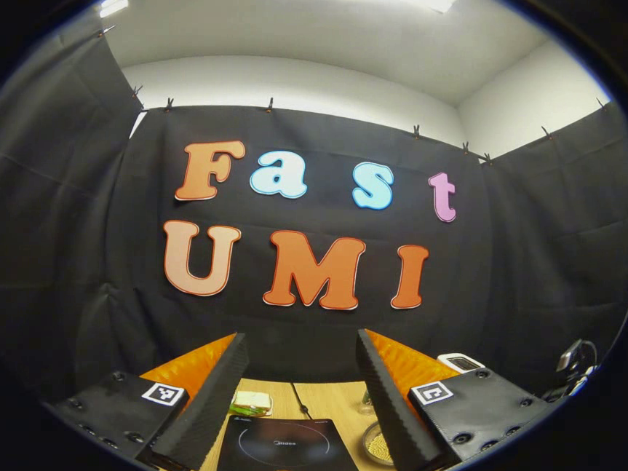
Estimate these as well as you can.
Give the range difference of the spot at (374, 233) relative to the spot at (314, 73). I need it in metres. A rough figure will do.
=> -1.06 m.
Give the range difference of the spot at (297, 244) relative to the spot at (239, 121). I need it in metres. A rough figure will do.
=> -0.13 m.
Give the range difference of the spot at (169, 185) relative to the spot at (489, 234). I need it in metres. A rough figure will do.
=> -0.22 m.
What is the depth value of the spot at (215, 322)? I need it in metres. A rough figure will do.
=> 0.74 m.
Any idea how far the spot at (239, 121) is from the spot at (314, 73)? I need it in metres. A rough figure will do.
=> 1.74 m.
